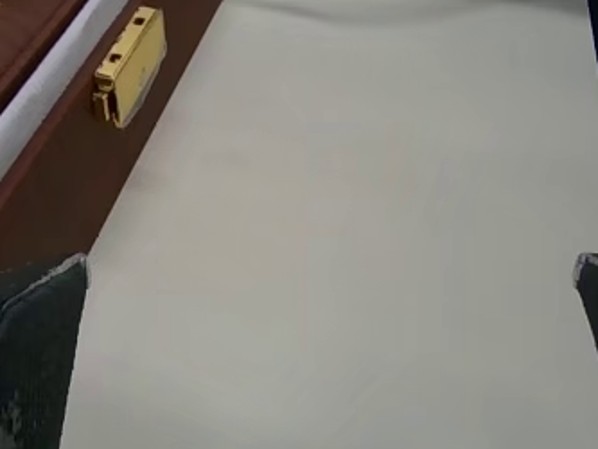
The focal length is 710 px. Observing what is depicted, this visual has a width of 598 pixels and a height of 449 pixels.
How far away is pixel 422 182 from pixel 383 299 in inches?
1.92

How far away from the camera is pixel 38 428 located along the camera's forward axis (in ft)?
0.258

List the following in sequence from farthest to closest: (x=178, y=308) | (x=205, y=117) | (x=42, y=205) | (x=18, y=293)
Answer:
(x=205, y=117) > (x=178, y=308) > (x=42, y=205) > (x=18, y=293)

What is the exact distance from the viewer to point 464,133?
24.0 cm

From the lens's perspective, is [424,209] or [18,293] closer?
[18,293]

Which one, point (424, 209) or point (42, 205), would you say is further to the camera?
point (424, 209)

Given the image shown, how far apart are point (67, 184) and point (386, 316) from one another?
8.7 cm

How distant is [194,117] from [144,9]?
0.054 metres

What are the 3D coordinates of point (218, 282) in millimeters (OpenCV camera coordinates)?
(-22, 15, 188)

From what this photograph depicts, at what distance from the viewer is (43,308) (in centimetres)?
8.0

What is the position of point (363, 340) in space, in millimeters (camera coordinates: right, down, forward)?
(16, 29, 180)

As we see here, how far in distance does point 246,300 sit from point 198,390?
0.094ft

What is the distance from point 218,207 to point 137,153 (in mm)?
30

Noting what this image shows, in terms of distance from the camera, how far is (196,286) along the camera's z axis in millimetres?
187

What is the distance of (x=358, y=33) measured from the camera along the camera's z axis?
0.901 feet

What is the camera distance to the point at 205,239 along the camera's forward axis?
0.197 meters

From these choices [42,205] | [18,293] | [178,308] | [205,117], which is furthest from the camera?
[205,117]

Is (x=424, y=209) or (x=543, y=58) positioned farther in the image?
(x=543, y=58)

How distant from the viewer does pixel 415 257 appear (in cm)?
20.0

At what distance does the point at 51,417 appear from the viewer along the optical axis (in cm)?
8.4

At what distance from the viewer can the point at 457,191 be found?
22.0 cm

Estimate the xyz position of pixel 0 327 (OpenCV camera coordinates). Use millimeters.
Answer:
(-30, 10, 69)
